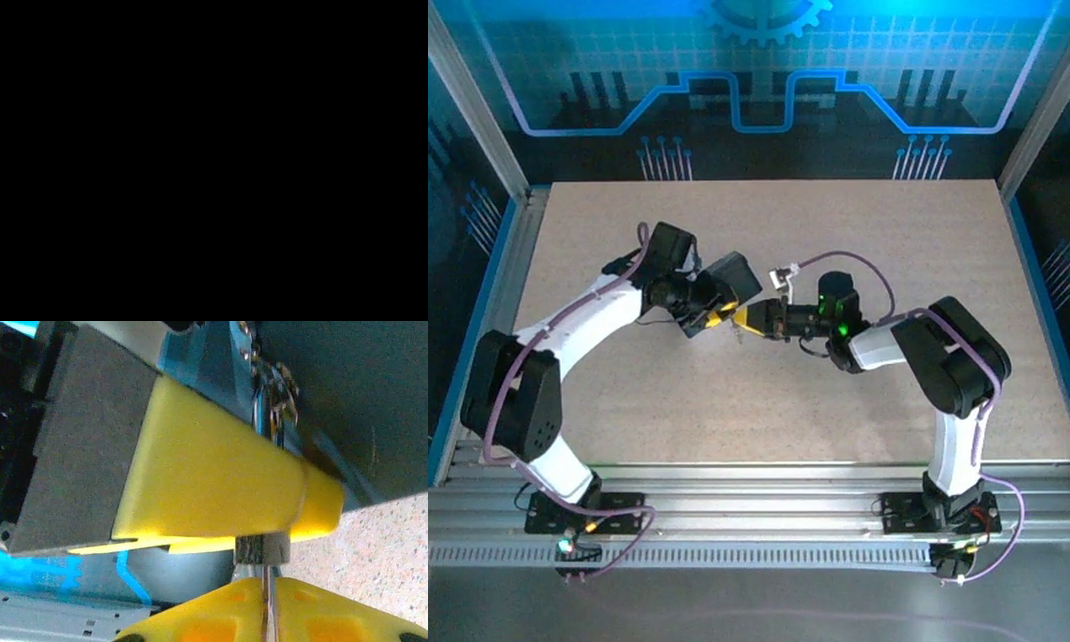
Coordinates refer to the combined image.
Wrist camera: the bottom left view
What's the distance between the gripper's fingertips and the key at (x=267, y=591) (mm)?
13 mm

